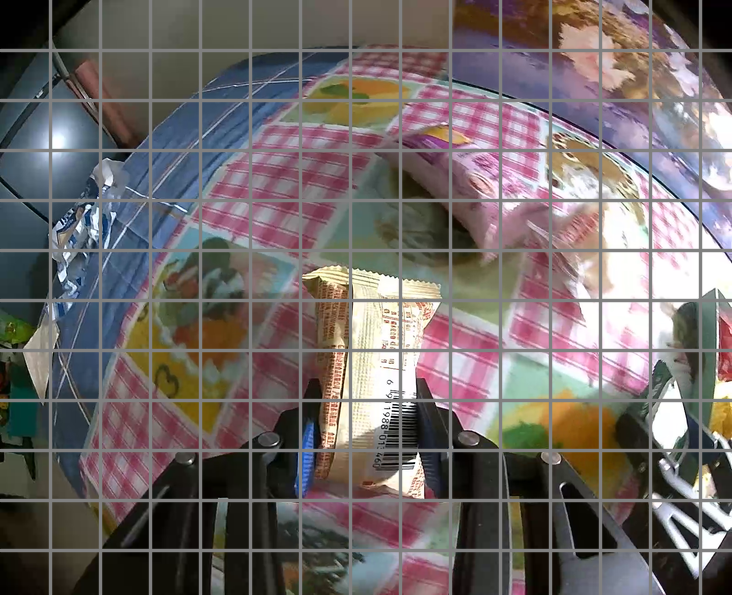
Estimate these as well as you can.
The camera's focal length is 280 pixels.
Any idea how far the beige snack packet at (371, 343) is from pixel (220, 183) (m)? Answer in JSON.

{"estimate_m": 0.207}

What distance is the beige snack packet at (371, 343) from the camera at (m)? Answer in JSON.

{"estimate_m": 0.099}

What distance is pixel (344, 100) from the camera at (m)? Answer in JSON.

{"estimate_m": 0.222}

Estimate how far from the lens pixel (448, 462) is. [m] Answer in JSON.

{"estimate_m": 0.067}

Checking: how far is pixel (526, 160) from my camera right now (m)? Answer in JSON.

{"estimate_m": 0.172}

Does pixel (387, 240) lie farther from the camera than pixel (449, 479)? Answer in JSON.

{"estimate": true}

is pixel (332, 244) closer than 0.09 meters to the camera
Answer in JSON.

{"estimate": false}

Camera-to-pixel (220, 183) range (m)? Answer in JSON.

{"estimate_m": 0.202}

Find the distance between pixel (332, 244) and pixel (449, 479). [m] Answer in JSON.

{"estimate_m": 0.140}

